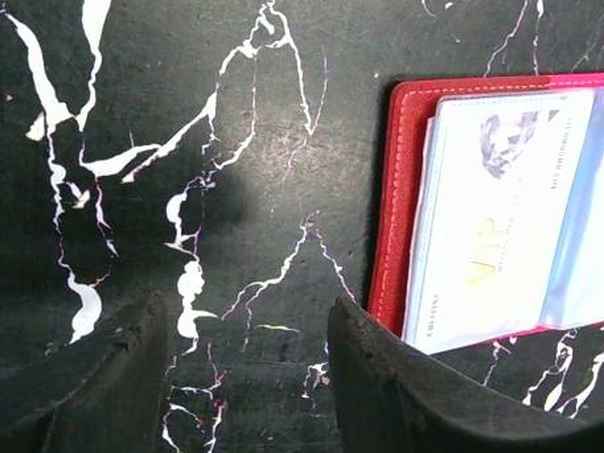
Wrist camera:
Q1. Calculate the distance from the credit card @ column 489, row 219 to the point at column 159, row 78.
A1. 11.9 centimeters

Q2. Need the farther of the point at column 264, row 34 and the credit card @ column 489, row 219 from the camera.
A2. The credit card @ column 489, row 219

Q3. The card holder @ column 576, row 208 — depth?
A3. 21.4 centimeters

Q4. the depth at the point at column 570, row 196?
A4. 21.1 centimeters

